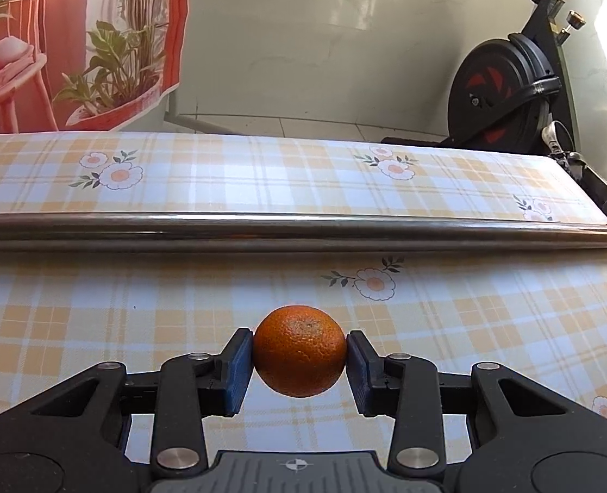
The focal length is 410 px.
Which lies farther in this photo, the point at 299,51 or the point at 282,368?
the point at 299,51

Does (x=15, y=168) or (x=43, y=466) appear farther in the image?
(x=15, y=168)

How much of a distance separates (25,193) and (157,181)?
0.12 m

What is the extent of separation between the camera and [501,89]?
1.07m

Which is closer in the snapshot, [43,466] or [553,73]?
[43,466]

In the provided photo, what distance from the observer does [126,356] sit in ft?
0.69

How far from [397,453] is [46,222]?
0.26 m

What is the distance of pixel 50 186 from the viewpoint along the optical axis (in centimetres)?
29.5

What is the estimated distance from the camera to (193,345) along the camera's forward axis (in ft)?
0.74

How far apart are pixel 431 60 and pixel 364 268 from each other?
1.33 meters

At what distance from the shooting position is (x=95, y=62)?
28.49 inches

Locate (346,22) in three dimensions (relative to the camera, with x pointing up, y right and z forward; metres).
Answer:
(0.739, 0.146, 1.195)

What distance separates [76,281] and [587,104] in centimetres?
139.4

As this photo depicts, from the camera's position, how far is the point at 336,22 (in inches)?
46.87

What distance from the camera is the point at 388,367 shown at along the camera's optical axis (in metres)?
0.11

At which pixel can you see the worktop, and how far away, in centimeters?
(33,310), 21.4 centimeters

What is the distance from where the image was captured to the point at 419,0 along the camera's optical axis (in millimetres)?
1170

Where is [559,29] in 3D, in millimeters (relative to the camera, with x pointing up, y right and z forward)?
(600, 715, 846)
